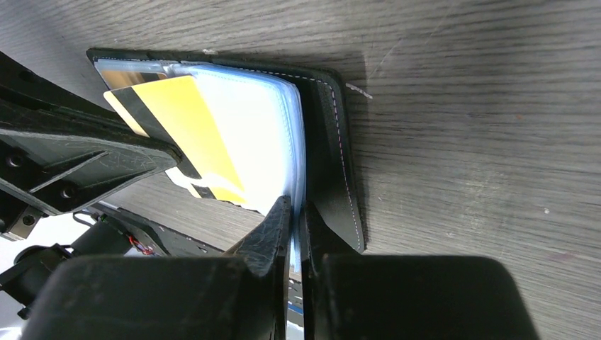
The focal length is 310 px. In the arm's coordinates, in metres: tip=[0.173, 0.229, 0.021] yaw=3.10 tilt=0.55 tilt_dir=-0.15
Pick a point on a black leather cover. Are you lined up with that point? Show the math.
Black leather cover: pixel (319, 84)
Spot straight below the gripper: (307, 190)
Error right in the picture: about 0.006 m
Error up in the picture: about 0.065 m
Picture right, in the arm's axes = (cos(yaw), sin(yaw)) = (cos(3.10), sin(3.10)) = (-0.999, 0.042)
Picture up, in the arm's axes = (-sin(yaw), cos(yaw)) = (-0.042, -0.999)
Move = error right * picture right + error up * picture up = 0.006 * (-0.999, 0.042) + 0.065 * (-0.042, -0.999) = (-0.009, -0.065) m
New position = tip + move = (0.173, 0.229) + (-0.009, -0.065) = (0.164, 0.164) m
Distance to move = sqrt((-0.009)^2 + (-0.065)^2) = 0.066 m
Lined up (within 0.02 m)? 0.066 >= 0.02, so no
